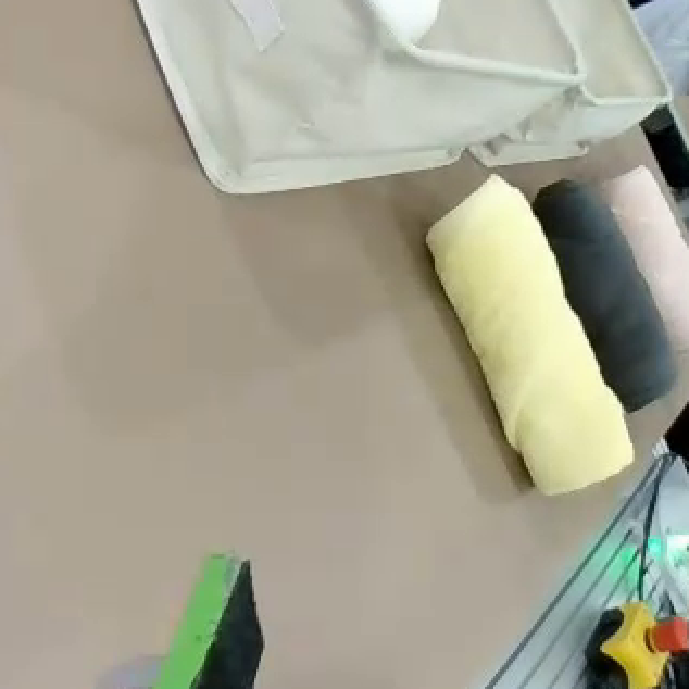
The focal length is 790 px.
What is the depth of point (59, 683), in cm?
25.6
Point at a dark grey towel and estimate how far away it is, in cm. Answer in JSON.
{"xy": [607, 290], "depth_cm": 66.2}
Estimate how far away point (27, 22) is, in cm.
33.4
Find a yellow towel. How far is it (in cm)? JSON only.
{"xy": [496, 268], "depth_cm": 52.9}
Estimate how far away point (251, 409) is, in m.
0.386
